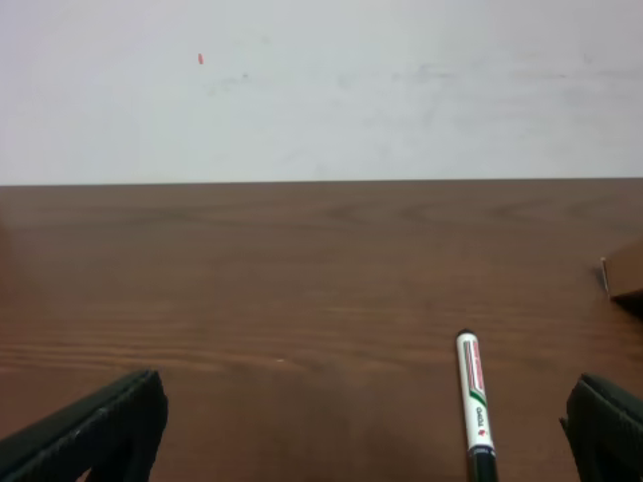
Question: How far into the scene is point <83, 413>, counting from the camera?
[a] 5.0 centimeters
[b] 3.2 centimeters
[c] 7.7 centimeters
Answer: c

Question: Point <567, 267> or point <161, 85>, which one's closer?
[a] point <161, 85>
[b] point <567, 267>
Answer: b

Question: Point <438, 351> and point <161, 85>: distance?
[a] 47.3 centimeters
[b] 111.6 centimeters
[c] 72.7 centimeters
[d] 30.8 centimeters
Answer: a

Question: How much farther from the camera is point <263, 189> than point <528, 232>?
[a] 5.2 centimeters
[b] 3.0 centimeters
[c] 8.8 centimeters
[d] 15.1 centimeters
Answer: d

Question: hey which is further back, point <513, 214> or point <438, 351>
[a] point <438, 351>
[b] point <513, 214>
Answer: b

